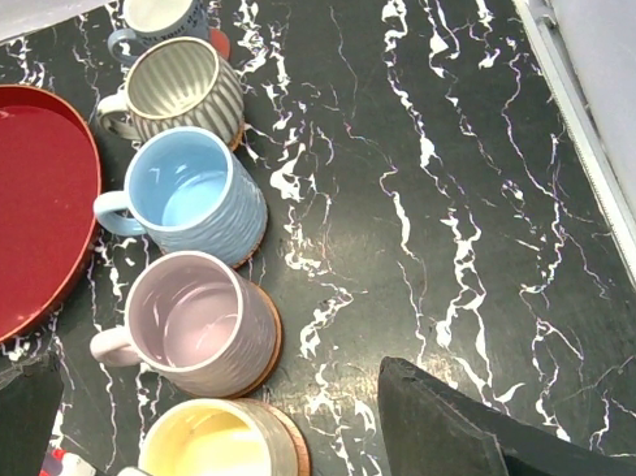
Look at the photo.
lateral move to align with the cream mug at (180, 91): Left: 2 in.
end effector approach offset of the cream mug at (180, 91): 15 in.
